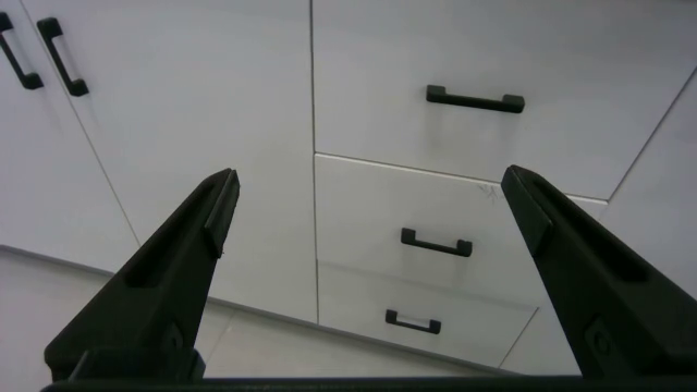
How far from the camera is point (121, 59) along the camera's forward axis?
45.1 cm

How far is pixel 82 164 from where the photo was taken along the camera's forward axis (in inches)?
22.90

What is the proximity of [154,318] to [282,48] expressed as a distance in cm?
37.9

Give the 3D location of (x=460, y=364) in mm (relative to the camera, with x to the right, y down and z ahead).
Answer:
(222, 324, 714)

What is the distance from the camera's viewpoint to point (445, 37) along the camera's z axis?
355 mm

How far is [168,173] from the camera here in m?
0.55

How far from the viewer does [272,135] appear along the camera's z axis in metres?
0.47

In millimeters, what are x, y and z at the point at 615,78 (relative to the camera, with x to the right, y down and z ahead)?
(259, -120, 346)

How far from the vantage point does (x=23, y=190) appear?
65.9 cm

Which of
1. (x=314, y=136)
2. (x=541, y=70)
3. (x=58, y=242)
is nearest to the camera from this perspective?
(x=541, y=70)

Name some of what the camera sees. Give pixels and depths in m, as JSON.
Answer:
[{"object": "white drawer fronts", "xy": [436, 196], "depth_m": 0.468}]

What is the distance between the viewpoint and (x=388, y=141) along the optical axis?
17.12 inches

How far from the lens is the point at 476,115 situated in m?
0.40

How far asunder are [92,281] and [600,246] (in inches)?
40.25

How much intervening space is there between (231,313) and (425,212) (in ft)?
1.76

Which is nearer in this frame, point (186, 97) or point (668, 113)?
point (668, 113)

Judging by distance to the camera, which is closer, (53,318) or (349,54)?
(349,54)

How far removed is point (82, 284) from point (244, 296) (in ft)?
1.46
